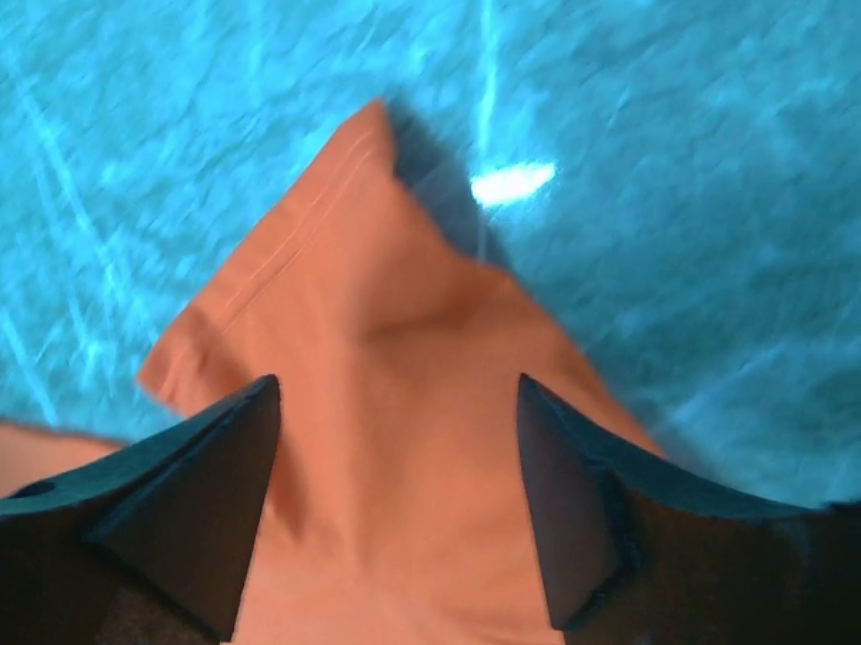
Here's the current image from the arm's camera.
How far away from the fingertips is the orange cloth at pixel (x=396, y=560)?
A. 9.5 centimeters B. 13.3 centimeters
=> A
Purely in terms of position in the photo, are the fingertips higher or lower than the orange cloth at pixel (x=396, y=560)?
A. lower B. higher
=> B
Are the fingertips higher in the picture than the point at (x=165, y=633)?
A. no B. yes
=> B
